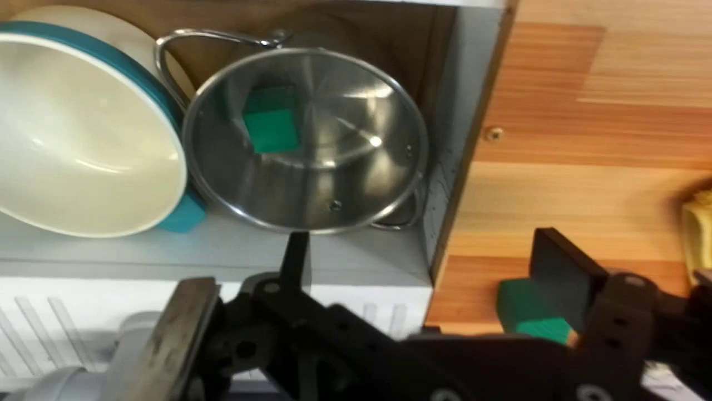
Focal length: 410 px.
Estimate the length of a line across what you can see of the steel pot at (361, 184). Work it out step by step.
Real size ≈ 12.7 cm
Edges: (183, 129), (428, 149)
Size in pixels = sqrt((428 - 183)^2 + (149 - 129)^2) = 246 px
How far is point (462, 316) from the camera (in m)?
0.25
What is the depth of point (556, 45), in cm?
15.5
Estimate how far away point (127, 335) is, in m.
0.23
